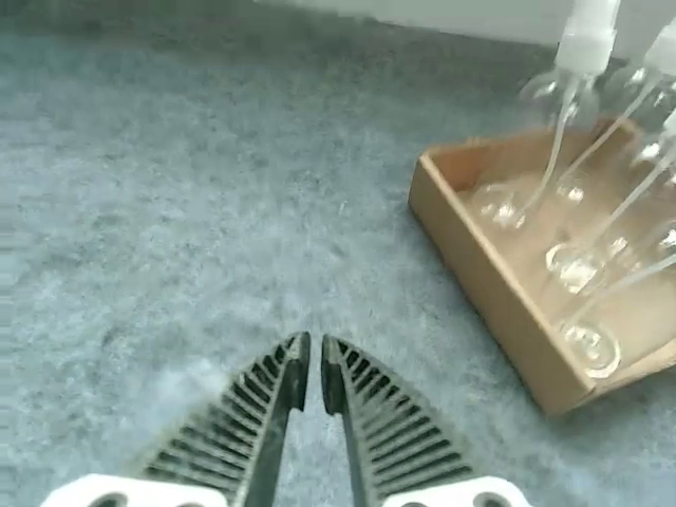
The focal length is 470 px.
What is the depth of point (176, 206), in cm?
28.2
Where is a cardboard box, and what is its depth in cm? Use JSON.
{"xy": [433, 187], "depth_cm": 26.4}
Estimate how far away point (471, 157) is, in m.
0.294
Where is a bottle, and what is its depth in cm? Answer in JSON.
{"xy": [560, 99], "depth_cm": 23.3}
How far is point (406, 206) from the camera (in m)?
0.301
